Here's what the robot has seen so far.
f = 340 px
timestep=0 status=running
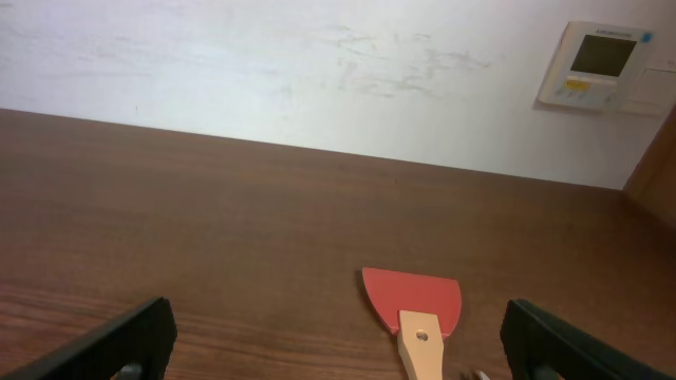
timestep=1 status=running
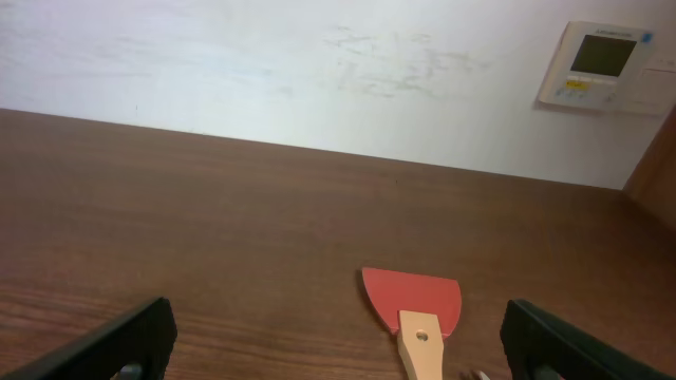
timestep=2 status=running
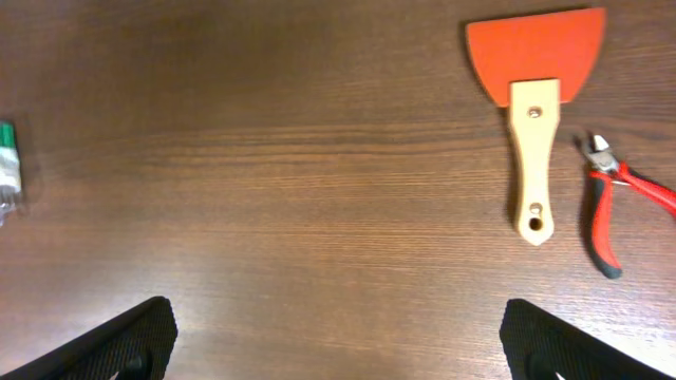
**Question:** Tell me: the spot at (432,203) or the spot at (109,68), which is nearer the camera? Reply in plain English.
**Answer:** Of the spot at (432,203) and the spot at (109,68), the lower depth value goes to the spot at (432,203).

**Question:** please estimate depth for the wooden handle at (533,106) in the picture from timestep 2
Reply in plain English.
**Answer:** The wooden handle at (533,106) in the picture from timestep 2 lies at roughly 270 millimetres from the camera.

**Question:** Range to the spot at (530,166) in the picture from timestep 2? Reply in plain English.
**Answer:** The z-distance from the camera to the spot at (530,166) in the picture from timestep 2 is 271 millimetres.

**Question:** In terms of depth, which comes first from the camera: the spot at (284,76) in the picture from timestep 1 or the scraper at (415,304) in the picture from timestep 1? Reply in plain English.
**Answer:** Between the spot at (284,76) in the picture from timestep 1 and the scraper at (415,304) in the picture from timestep 1, the one closer to the camera is the scraper at (415,304) in the picture from timestep 1.

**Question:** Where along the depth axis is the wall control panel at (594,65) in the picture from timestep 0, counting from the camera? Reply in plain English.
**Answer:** By my estimate, the wall control panel at (594,65) in the picture from timestep 0 is 544 millimetres from the camera.

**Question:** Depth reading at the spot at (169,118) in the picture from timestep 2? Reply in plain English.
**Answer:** The estimated depth of the spot at (169,118) in the picture from timestep 2 from the camera is 375 millimetres.

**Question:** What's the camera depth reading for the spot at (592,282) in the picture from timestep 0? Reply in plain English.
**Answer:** The distance between the lens and the spot at (592,282) in the picture from timestep 0 is 398 millimetres.

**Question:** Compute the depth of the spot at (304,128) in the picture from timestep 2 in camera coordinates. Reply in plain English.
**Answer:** The spot at (304,128) in the picture from timestep 2 has a depth from the camera of 335 millimetres.

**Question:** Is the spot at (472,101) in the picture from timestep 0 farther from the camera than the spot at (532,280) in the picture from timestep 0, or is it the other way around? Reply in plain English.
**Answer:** From the camera's viewpoint, the farther of the spot at (472,101) in the picture from timestep 0 and the spot at (532,280) in the picture from timestep 0 is the spot at (472,101) in the picture from timestep 0.

